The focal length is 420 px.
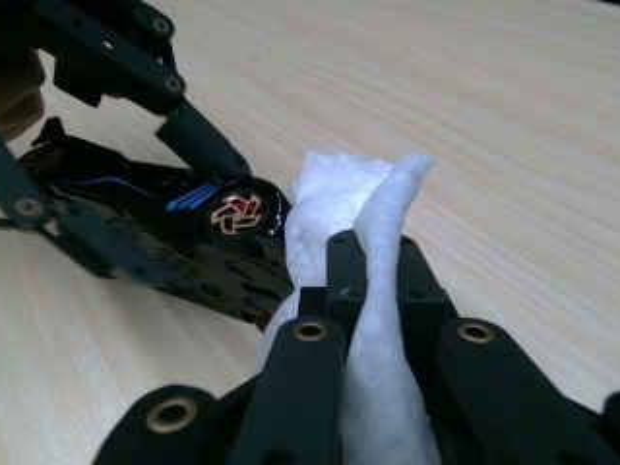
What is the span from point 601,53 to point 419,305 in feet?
1.06

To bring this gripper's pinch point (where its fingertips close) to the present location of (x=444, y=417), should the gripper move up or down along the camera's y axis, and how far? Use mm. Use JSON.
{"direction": "down", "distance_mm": 20}

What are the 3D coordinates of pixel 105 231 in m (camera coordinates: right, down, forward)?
(-0.061, 0.000, 0.127)

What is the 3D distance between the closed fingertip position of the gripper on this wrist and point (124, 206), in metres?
0.07

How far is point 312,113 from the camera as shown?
0.917ft

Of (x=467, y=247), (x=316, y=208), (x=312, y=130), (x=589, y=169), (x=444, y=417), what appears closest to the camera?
(x=444, y=417)

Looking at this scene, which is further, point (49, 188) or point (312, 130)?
point (312, 130)

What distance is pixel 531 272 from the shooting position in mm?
178

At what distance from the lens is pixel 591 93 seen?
262 mm

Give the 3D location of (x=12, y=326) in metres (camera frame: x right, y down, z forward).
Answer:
(-0.133, 0.042, 0.191)

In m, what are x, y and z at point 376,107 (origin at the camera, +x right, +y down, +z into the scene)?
(0.044, -0.083, 0.276)

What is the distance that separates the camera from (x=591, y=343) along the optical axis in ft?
0.51

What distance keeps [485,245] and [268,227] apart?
4.84 inches

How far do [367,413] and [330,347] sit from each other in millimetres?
14

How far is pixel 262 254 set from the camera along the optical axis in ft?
0.38

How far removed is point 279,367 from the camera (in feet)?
0.20

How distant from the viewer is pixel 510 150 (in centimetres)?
23.3

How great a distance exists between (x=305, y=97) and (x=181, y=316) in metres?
0.18

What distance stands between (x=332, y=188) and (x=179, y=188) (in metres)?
0.05

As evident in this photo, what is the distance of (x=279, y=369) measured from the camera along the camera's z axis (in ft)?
0.20

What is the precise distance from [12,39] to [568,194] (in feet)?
0.79

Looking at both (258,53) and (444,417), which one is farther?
(258,53)

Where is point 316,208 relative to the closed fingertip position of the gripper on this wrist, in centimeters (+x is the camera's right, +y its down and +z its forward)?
(-1.1, -1.5, 0.0)

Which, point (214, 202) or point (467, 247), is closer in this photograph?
point (214, 202)

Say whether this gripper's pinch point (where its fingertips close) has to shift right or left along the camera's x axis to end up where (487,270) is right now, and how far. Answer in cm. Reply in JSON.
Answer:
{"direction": "right", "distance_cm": 6.5}

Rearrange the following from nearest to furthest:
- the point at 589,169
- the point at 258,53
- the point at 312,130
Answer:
the point at 589,169, the point at 312,130, the point at 258,53

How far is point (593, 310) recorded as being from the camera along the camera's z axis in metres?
0.16
